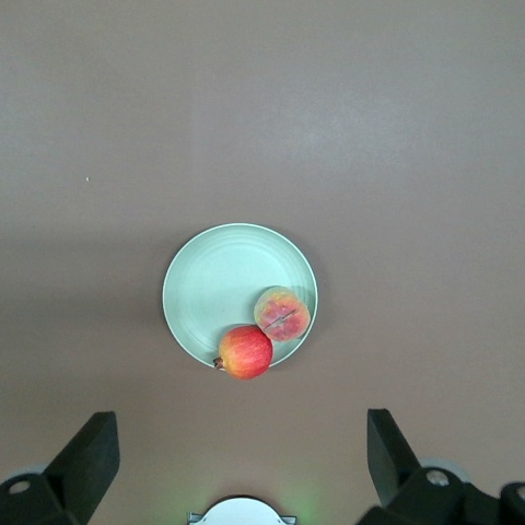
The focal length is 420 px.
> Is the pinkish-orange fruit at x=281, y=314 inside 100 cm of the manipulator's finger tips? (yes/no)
Yes.
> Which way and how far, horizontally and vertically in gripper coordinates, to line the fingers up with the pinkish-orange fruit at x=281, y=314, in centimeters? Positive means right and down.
3.0, 5.8
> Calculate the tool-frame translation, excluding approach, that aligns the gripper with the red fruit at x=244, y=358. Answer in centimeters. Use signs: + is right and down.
-2.2, 12.2
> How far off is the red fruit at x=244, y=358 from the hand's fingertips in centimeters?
44.0
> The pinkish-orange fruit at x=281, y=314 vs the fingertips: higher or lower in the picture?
Higher.
